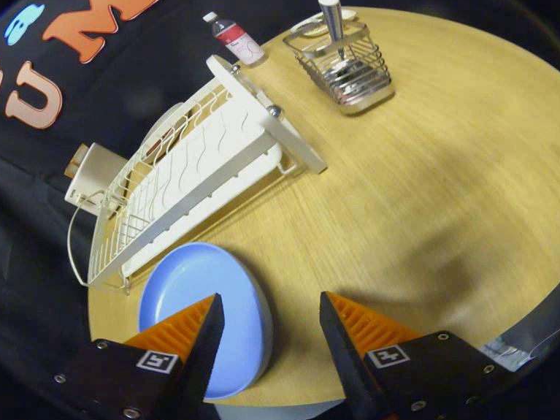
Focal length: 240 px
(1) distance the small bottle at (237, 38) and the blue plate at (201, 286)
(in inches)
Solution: 20 inches
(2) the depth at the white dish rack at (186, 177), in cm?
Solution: 37 centimetres
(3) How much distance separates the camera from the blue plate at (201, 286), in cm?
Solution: 24 centimetres
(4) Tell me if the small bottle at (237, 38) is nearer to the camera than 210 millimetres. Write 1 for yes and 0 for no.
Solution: 0
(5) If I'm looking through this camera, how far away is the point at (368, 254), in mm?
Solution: 182 millimetres
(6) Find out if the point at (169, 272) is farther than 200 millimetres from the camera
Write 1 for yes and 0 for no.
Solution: 1
